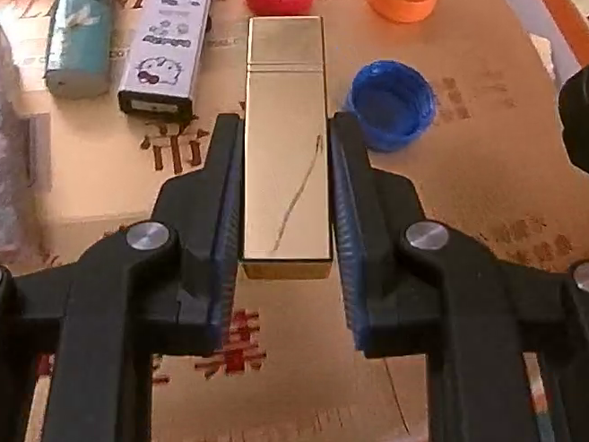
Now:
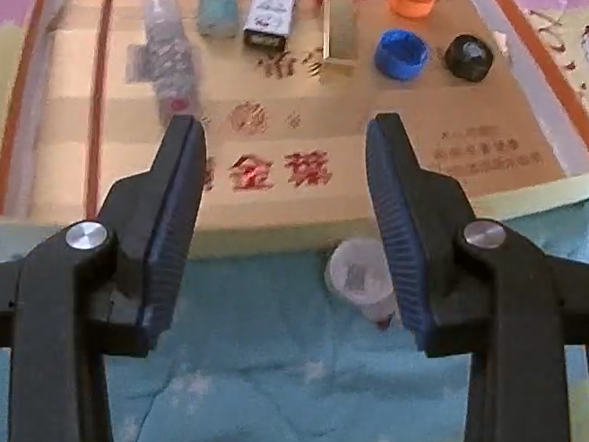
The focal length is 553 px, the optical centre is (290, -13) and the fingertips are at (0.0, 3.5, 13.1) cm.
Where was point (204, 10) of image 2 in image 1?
[55, 51]
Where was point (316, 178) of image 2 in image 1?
[241, 362]
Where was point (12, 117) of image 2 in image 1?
out of view
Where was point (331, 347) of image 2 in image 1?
out of view
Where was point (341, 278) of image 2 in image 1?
out of view
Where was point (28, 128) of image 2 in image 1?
out of view
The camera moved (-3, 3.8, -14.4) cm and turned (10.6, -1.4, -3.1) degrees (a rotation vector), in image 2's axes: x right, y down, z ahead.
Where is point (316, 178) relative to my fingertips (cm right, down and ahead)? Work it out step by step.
Same point in image 1: (241, 362)
Lens distortion: too large to triangulate
Estimated depth ≈ 25.5 cm
Right of the camera ≈ 1.3 cm
Down from the camera ≈ 9.2 cm
From the fingertips = (right, down, depth) - fingertips = (1.3, 9.2, 25.5) - (0.0, 3.5, 13.1) = (1.3, 5.7, 12.4) cm
Between the fingers? no
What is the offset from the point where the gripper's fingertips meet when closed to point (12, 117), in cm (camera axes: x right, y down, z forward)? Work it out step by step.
Same point in image 1: out of view, so can't triangulate
Estimated depth ≈ 22.1 cm
Right of the camera ≈ -12.5 cm
Down from the camera ≈ 5.9 cm
From the fingertips = (right, down, depth) - fingertips = (-12.5, 5.9, 22.1) - (0.0, 3.5, 13.1) = (-12.5, 2.4, 9.0) cm
Between the fingers? no
